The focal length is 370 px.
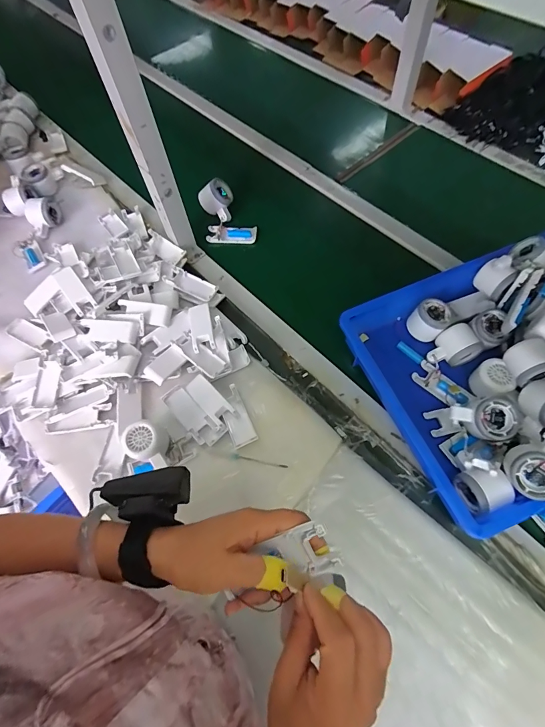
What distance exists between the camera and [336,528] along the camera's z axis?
1.719 ft

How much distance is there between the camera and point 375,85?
1.009 meters

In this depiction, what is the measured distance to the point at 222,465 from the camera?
0.564 meters

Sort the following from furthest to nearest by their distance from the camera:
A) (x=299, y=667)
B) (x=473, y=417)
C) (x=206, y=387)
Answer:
(x=206, y=387) → (x=473, y=417) → (x=299, y=667)

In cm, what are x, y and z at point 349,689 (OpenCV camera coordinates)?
(4.9, 20.5, 23.4)

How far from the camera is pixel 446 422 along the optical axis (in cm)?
56.9

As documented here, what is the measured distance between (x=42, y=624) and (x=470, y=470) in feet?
1.639

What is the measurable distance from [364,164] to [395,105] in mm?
220

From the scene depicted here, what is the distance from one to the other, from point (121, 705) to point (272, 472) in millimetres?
351

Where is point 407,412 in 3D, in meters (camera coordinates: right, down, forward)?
(0.215, 0.078, 0.594)

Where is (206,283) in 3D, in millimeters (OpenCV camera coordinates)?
(-125, -151, 704)

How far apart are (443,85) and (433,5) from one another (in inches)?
7.77

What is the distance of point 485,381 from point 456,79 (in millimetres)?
829

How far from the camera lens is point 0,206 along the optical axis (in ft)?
2.716

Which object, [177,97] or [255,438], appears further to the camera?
[177,97]

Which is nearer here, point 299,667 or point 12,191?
point 299,667

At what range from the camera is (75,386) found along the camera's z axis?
2.023 feet

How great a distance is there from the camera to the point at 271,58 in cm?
108.1

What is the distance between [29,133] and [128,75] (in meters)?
0.650

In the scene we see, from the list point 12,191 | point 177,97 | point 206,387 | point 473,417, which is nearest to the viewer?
point 473,417

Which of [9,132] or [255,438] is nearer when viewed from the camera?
[255,438]

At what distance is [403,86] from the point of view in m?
0.909

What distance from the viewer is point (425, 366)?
61.3cm
